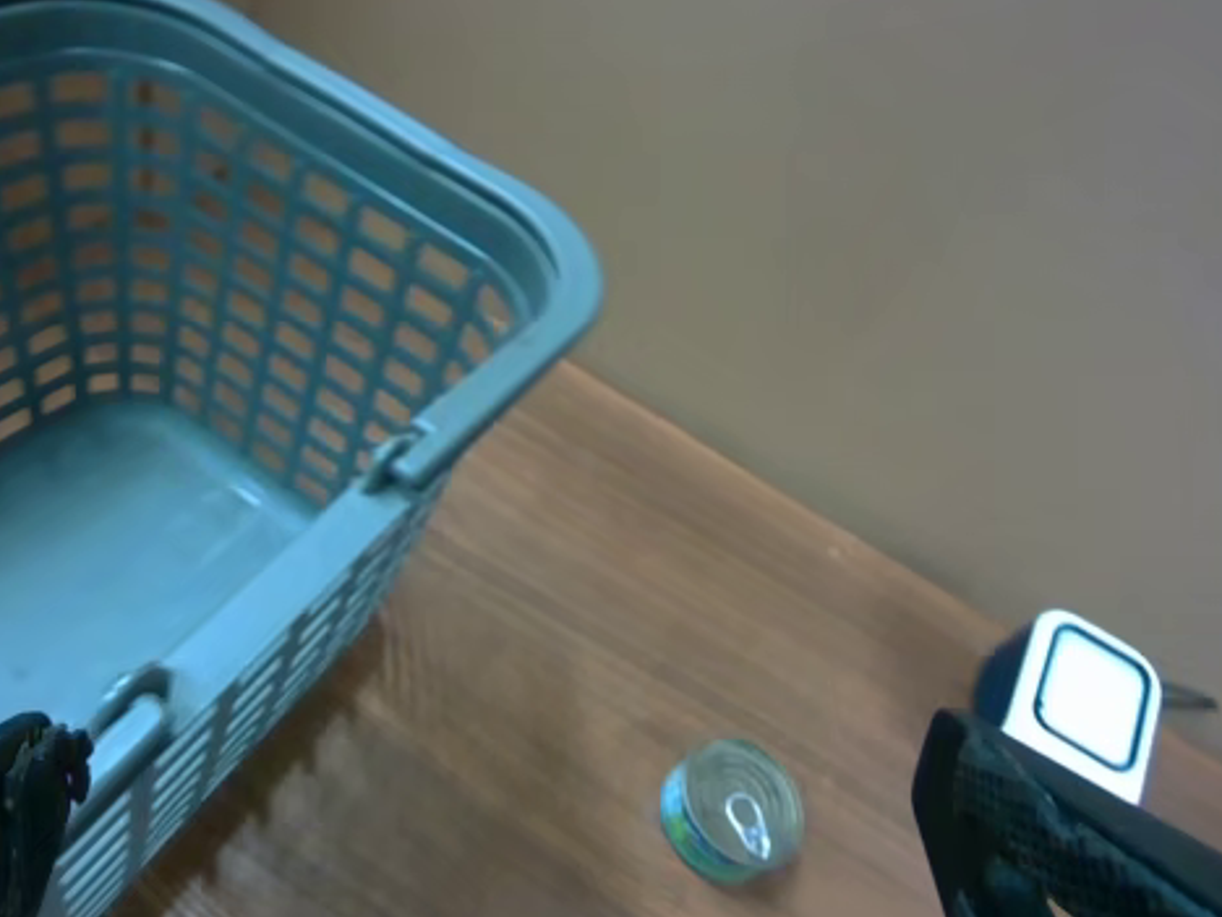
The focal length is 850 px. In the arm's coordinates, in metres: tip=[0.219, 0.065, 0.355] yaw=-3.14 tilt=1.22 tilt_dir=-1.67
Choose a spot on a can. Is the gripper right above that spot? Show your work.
Can: at (735, 819)
Spot straight below the gripper: below the picture
Offset right in the picture ~ 0.241 m
Offset up in the picture ~ 0.137 m
Picture right, in the arm's axes = (cos(yaw), sin(yaw)) = (cos(-3.14), sin(-3.14)) = (-1.000, -0.002)
Picture up, in the arm's axes = (-sin(yaw), cos(yaw)) = (0.002, -1.000)
Move = offset right * picture right + offset up * picture up = 0.241 * (-1.000, -0.002) + 0.137 * (0.002, -1.000) = (-0.241, -0.137) m
Target = tip + move = (0.219, 0.065) + (-0.241, -0.137) = (-0.022, -0.072) m
Distance to move = sqrt((-0.241)**2 + (-0.137)**2) = 0.277 m
Lined up (within 0.02 m)? 0.277 >= 0.02, so no
